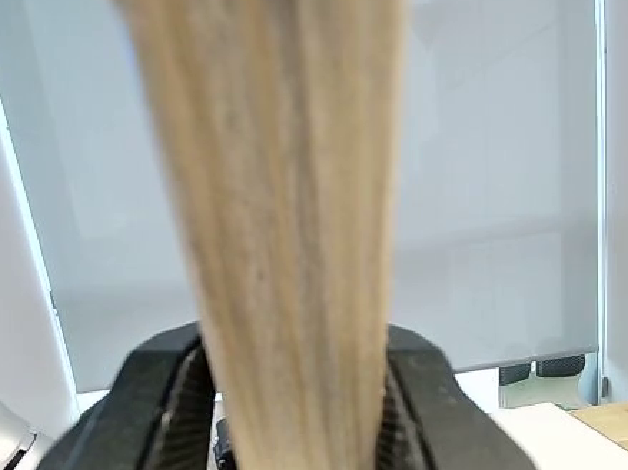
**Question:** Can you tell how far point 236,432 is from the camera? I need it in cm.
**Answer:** 6.7 centimetres

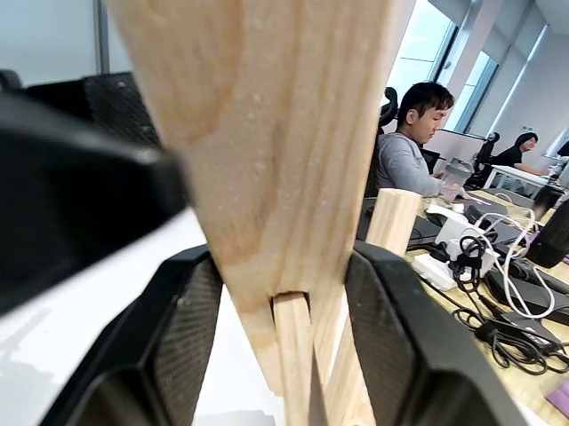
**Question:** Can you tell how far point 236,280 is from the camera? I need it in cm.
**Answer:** 8.4 centimetres

